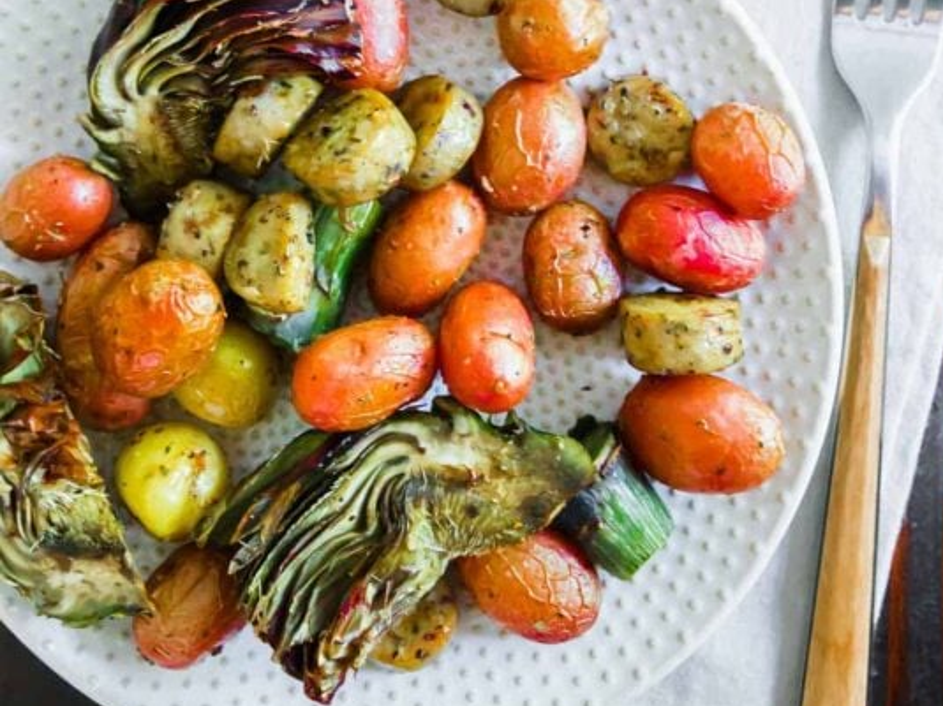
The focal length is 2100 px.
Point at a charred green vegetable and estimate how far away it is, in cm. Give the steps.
Pixel: (381, 525)
Opposite edges: (244, 599), (561, 437)
Apparent size = √((561 − 244)² + (599 − 437)²) = 356 px
Real size ≈ 7.5 cm
Depth = focal length × real size ÷ apparent size = 2100 × 7.5 ÷ 356 = 44.2 cm
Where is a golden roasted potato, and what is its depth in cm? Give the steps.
Pixel: (351, 148)
Opposite edges: (291, 171), (409, 127)
Apparent size = √((409 − 291)² + (171 − 127)²) = 126 px
Real size ≈ 2.6 cm
Depth = focal length × real size ÷ apparent size = 2100 × 2.6 ÷ 126 = 43.3 cm
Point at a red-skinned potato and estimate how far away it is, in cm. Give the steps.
Pixel: (81, 324)
Opposite edges: (90, 425), (108, 229)
Apparent size = √((108 − 90)² + (425 − 229)²) = 197 px
Real size ≈ 4.2 cm
Depth = focal length × real size ÷ apparent size = 2100 × 4.2 ÷ 197 = 44.8 cm
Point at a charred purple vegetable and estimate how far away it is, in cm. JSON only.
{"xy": [233, 36], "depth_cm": 43.9}
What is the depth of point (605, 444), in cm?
45.5
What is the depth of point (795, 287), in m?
0.465
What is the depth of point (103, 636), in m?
0.466
